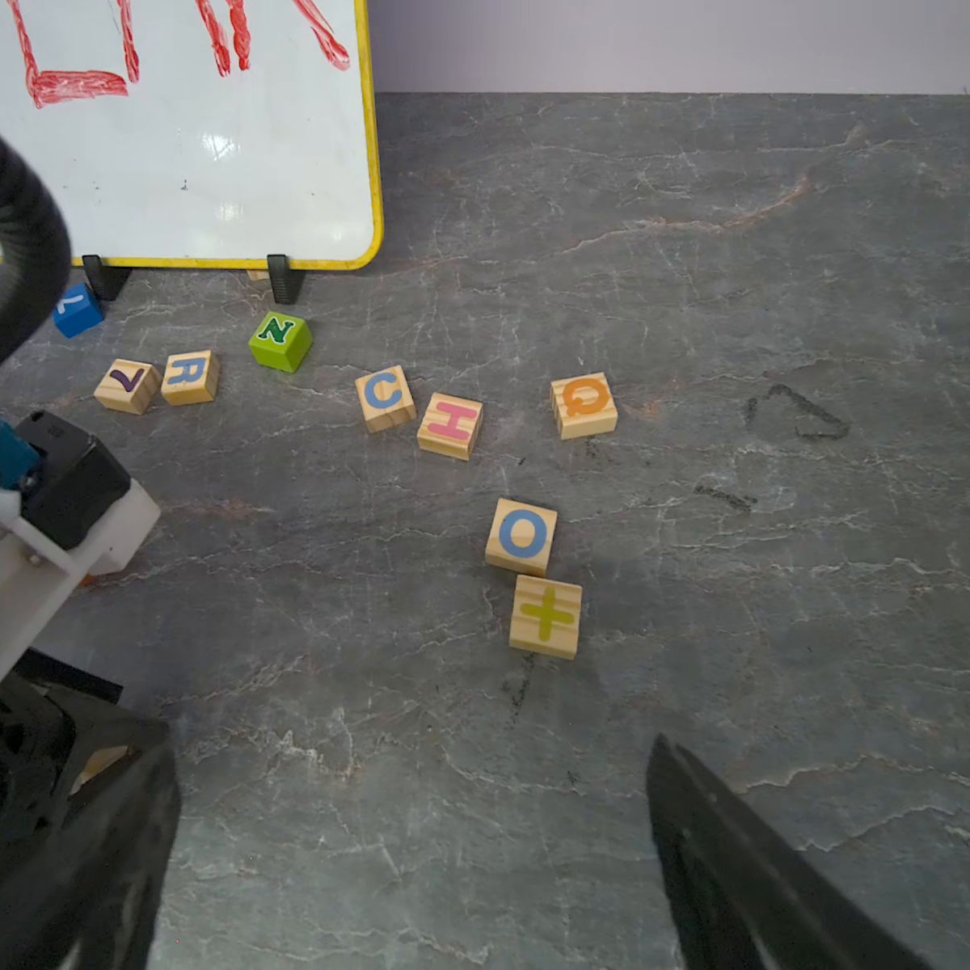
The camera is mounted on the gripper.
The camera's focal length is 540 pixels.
Query: The blue cube at (80,314) is where the block at (544,628) has to end up. Which way does it move, left or right?
Result: left
Query: Is the block at (544,628) narrow enough to fit in the gripper, which opens to 6.5 centimetres? (yes/no)
Result: Yes.
Query: quick depth q: does the blue cube at (80,314) need to go farther from the cam or closer to the cam to get to the block at (544,628)?
Result: closer
Query: can you tell me if the blue cube at (80,314) is down or up from the block at (544,628) in the picture?
Result: up
